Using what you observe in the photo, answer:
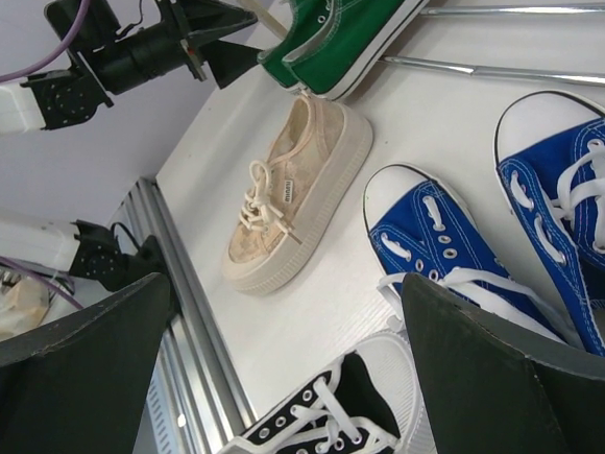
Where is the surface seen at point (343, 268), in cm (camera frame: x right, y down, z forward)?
(4.3, 4.4, 43.0)

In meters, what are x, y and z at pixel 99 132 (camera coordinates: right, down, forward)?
(-0.407, -0.190, 0.806)

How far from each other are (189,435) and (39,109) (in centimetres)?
43.2

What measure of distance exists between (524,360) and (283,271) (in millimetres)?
390

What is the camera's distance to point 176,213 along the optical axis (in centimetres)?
72.5

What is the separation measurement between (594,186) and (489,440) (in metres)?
0.225

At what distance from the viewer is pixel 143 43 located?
0.470 m

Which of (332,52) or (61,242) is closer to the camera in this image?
(332,52)

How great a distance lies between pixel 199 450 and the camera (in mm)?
476

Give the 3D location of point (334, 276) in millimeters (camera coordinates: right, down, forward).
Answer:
(34, 52, 436)

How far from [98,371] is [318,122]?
1.211ft

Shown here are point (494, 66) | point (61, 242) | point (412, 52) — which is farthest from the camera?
point (61, 242)

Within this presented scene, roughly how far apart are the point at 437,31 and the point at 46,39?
639 mm

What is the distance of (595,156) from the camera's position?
25.9 cm

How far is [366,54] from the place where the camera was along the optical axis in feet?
1.510

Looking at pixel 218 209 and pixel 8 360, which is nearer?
pixel 8 360

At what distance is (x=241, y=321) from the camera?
509 mm

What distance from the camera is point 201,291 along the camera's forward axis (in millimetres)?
591

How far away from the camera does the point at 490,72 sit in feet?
1.287

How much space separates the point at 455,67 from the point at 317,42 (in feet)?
0.490

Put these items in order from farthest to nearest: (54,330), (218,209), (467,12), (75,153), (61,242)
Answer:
(75,153)
(218,209)
(61,242)
(467,12)
(54,330)

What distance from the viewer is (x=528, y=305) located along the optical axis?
0.840 ft
